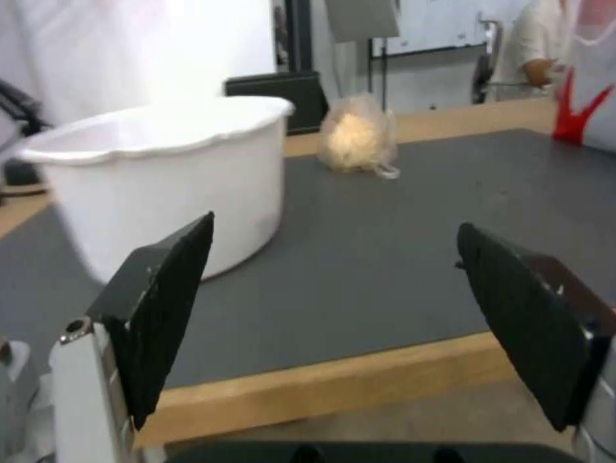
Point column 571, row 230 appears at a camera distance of 29.2 centimeters.
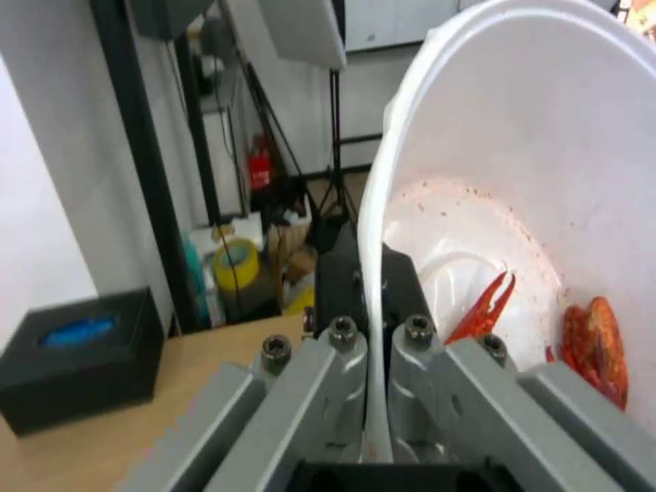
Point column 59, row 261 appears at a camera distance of 55.1 centimeters.
